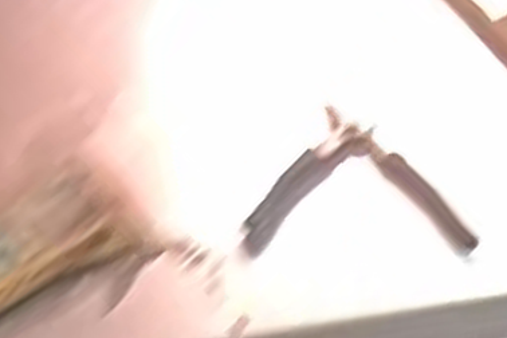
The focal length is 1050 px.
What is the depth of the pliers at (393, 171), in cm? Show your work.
Edge pixels: (241, 241), (477, 239)
Physical size across the view ~ 20.1 cm
Apparent size = sqrt((477 - 241)**2 + (241 - 239)**2) = 236 px
Depth = focal length * physical size / apparent size = 1050 * 20.1 / 236 = 89.4 cm
